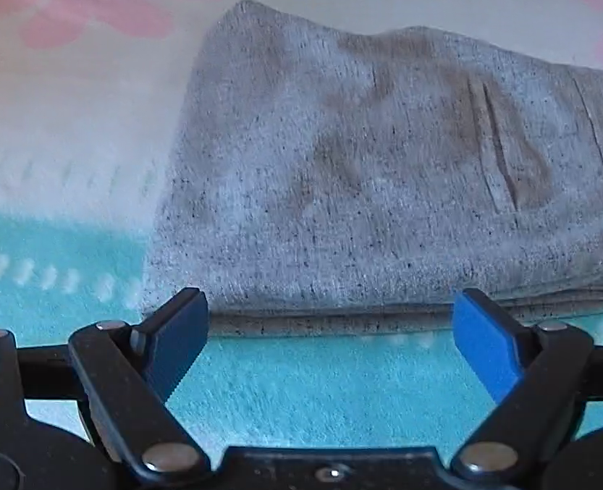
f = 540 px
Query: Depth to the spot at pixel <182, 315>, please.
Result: 5.0 in
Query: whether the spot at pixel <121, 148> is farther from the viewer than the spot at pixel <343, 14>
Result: no
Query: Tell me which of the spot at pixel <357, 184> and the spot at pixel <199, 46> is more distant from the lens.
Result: the spot at pixel <199, 46>
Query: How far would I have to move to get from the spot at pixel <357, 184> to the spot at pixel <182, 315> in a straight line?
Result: 7.4 in
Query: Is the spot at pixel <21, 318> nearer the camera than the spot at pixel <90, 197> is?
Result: yes
